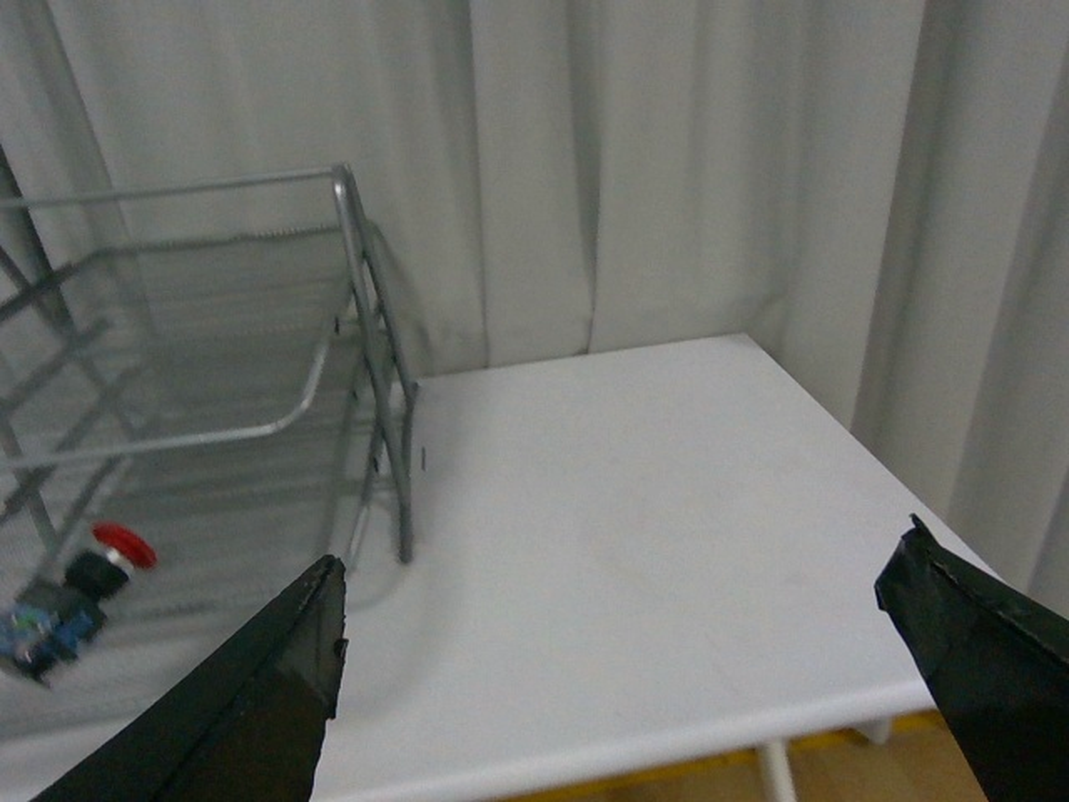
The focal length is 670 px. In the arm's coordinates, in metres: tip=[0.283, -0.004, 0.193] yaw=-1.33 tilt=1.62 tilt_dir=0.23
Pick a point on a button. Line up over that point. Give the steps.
Button: pixel (72, 598)
Where the gripper would land: below the image
Error right in the image ≈ -0.262 m
Error up in the image ≈ 0.178 m
Image right, in the arm's axes = (cos(yaw), sin(yaw)) = (cos(-1.33), sin(-1.33)) = (0.238, -0.971)
Image up, in the arm's axes = (-sin(yaw), cos(yaw)) = (0.971, 0.238)
Move = error right · image right + error up · image up = -0.262 · (0.238, -0.971) + 0.178 · (0.971, 0.238) = (0.110, 0.297) m
New position = tip + move = (0.283, -0.004) + (0.110, 0.297) = (0.393, 0.293) m
Length of the move = √(0.110² + 0.297²) = 0.317 m
Already lined up (within 0.02 m)? 0.317 ≥ 0.02, so no
